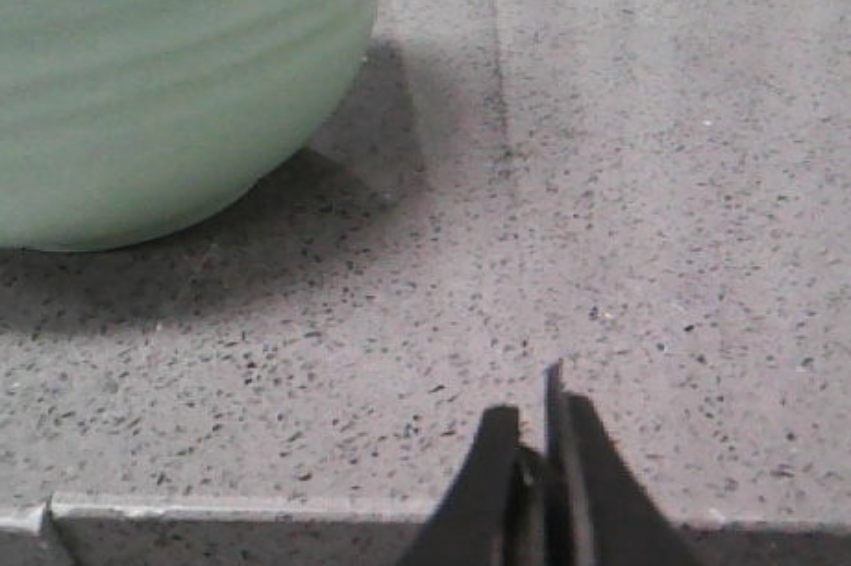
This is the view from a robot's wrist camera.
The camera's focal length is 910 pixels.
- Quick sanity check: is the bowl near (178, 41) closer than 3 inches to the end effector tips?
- no
